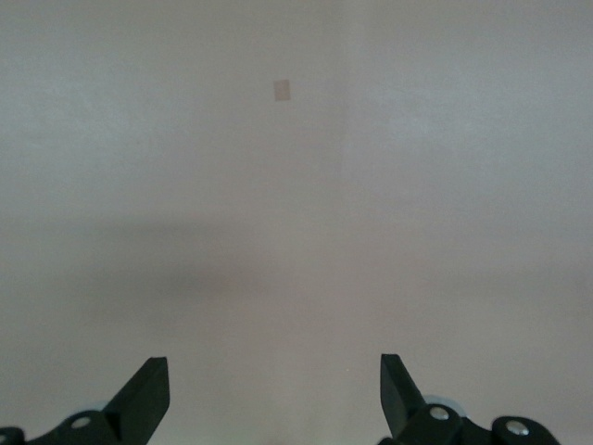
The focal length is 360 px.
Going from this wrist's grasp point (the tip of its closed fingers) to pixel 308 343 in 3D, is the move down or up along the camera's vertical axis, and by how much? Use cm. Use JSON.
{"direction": "down", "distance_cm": 13.7}

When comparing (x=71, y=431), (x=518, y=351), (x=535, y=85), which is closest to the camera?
(x=71, y=431)

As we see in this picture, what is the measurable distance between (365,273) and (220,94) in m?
0.358

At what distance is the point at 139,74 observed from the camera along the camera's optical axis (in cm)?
52.9

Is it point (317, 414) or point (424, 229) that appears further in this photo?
point (317, 414)

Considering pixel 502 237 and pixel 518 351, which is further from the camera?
pixel 518 351

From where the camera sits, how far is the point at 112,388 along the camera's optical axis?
63.1 centimetres

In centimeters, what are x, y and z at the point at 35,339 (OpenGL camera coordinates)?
(-45.4, -19.5, -61.2)

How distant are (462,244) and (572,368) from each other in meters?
0.306

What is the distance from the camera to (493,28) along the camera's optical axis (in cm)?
51.5

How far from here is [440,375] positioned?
24.53 inches

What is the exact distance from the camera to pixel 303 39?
1.703ft

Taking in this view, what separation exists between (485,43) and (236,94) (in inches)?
14.66

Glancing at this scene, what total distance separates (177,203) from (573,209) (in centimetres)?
62.8

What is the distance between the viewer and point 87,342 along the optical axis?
24.15 inches

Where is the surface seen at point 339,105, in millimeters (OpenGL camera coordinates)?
(60, 182, -537)

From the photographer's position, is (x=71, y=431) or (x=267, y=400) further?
(x=267, y=400)

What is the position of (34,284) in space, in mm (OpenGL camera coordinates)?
(-441, -96, -593)

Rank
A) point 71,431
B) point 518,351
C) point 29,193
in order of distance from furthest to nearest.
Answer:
point 518,351 → point 29,193 → point 71,431

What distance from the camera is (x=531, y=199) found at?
1.846 feet

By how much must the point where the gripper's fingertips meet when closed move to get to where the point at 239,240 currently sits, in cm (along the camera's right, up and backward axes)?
(-8.6, 4.0, -41.4)

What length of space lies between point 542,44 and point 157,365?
64.3 centimetres

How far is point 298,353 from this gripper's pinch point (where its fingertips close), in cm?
47.9

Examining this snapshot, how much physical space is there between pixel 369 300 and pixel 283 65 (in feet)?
1.288

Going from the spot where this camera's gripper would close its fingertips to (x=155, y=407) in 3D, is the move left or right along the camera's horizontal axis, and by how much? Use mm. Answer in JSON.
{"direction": "left", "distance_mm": 45}

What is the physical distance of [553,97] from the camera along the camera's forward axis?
1.749 feet

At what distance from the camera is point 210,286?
0.594 m
